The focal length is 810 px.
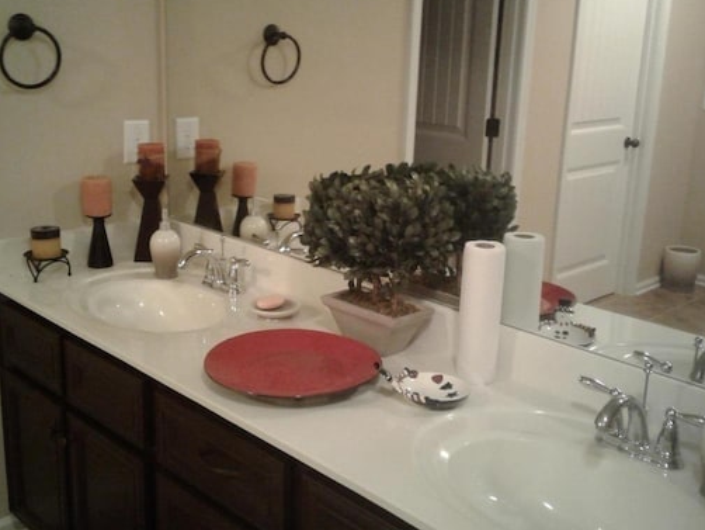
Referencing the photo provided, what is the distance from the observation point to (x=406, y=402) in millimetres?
1573

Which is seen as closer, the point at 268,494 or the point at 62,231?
the point at 268,494

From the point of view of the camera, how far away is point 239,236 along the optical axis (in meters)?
2.39

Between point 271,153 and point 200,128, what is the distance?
30cm

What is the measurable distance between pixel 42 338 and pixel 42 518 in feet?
1.86

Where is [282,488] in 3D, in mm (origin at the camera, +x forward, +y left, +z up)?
(1455, 124, -396)

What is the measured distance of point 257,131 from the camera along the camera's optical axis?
7.87 feet

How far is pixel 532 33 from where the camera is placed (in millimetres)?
1644

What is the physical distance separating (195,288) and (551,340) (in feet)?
3.42

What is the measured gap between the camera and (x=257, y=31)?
235cm

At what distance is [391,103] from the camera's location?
1996 mm

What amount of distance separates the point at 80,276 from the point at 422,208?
3.80 feet

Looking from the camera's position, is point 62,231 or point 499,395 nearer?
point 499,395

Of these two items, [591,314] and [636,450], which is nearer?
[636,450]

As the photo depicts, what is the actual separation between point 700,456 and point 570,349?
329 millimetres

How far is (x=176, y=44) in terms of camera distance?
8.01 feet

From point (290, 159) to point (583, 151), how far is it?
35.8 inches

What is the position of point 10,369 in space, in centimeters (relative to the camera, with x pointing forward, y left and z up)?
(230, 97, -30)

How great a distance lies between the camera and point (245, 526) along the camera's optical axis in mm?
1568

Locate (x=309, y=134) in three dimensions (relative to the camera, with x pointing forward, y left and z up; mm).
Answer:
(2255, 120, 365)

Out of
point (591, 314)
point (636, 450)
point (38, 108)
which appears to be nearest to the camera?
point (636, 450)

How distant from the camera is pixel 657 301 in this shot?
61.5 inches

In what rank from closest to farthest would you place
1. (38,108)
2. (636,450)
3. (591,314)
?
(636,450) → (591,314) → (38,108)
